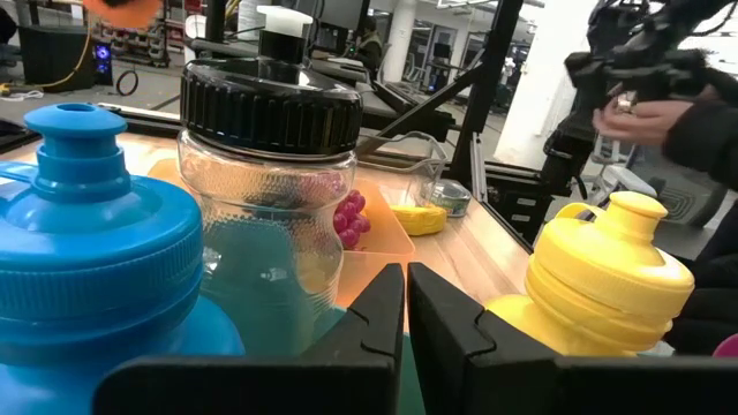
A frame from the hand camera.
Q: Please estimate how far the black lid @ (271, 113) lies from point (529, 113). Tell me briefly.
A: It's about 4727 millimetres.
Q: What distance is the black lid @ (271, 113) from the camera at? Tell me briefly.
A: Looks like 119 millimetres.
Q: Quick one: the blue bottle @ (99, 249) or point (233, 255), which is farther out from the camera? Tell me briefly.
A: It would be point (233, 255).
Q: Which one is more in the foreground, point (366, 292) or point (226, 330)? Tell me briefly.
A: Point (366, 292) is in front.
